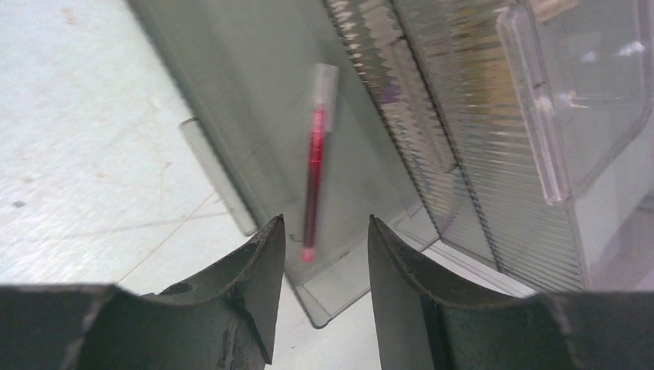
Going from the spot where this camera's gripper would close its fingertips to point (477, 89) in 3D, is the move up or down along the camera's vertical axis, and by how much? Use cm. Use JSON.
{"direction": "up", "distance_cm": 5.2}

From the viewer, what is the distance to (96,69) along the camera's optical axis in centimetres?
18.1

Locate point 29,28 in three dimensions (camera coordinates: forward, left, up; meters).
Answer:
(0.166, 0.151, 0.078)

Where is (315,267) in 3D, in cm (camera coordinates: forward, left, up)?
(27.0, 1.1, -6.7)

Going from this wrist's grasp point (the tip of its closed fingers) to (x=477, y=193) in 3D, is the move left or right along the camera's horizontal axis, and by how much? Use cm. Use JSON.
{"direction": "right", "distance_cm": 7.6}

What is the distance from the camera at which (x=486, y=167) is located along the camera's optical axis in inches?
5.76

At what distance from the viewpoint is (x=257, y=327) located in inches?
3.30

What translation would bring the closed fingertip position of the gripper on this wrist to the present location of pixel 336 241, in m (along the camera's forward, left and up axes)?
(0.123, -0.007, -0.029)

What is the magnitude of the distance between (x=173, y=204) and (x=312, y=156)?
9.9 centimetres

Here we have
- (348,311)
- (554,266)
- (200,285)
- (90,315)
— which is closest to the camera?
(90,315)

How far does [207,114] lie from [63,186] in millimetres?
89

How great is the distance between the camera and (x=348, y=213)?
0.887 ft

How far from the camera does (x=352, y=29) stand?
0.538 ft

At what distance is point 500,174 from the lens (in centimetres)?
14.1

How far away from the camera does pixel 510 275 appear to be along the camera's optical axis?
7.61 inches

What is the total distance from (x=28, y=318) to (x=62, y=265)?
0.688 feet

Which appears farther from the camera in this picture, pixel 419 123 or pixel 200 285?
pixel 419 123

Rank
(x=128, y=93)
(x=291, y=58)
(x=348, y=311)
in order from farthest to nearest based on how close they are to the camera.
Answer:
1. (x=348, y=311)
2. (x=291, y=58)
3. (x=128, y=93)

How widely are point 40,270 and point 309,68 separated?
205 mm

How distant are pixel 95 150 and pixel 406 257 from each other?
18.6 cm

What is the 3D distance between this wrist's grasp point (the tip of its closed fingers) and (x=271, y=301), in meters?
0.050

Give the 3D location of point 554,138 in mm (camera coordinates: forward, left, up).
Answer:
(105, -72, 15)

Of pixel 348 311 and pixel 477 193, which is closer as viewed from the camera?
pixel 477 193

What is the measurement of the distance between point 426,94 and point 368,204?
5.51 inches

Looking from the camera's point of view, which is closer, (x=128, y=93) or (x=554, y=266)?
(x=554, y=266)

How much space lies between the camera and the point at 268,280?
0.321 feet

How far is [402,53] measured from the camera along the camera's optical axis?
0.144 meters
